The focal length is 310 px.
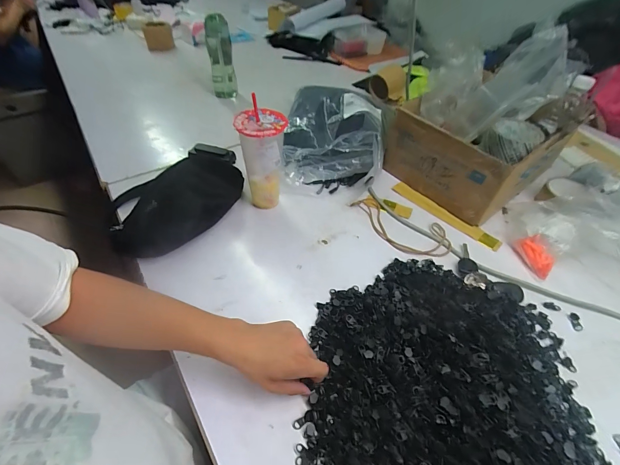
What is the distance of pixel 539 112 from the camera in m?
0.703

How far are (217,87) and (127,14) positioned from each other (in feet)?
2.407

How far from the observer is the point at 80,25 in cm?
126.6

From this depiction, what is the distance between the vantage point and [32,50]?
1.422m

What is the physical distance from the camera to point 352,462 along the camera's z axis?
0.345 m

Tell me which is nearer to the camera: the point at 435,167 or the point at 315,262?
the point at 315,262

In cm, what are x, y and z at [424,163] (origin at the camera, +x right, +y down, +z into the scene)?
(23.7, -14.4, 65.4)

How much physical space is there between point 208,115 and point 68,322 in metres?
0.805

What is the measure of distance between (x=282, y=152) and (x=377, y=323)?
426 mm

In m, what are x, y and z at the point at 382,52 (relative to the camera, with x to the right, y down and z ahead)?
(0.291, -0.726, 1.274)

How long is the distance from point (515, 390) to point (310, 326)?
27.4 cm

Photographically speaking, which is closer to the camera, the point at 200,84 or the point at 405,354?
the point at 405,354

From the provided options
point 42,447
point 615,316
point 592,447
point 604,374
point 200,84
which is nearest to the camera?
point 42,447

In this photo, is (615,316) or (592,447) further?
(615,316)

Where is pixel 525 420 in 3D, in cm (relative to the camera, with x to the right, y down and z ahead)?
(25.4, 22.2, 36.7)

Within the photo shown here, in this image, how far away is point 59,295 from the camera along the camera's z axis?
1.030ft

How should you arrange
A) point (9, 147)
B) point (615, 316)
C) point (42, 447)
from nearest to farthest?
1. point (42, 447)
2. point (615, 316)
3. point (9, 147)

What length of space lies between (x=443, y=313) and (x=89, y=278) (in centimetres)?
46.5

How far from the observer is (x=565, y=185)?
67.3cm

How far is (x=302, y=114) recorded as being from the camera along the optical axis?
73.6 cm

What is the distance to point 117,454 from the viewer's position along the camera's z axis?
0.260 meters

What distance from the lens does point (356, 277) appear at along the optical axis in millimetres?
532

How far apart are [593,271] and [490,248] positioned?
0.675ft
